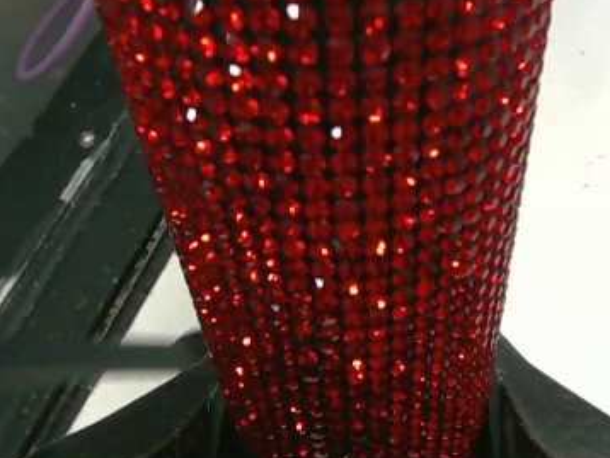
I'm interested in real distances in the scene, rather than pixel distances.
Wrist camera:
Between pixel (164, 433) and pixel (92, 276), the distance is 0.380 meters.
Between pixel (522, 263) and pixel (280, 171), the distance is 0.368 meters.
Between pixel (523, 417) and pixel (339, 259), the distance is 0.035 meters.
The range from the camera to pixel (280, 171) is 0.061 meters.
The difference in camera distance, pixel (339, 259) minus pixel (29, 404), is -0.344 meters.
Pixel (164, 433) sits 0.084 meters from the camera.
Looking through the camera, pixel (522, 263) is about 0.402 meters away.
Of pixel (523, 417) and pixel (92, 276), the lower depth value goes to pixel (523, 417).
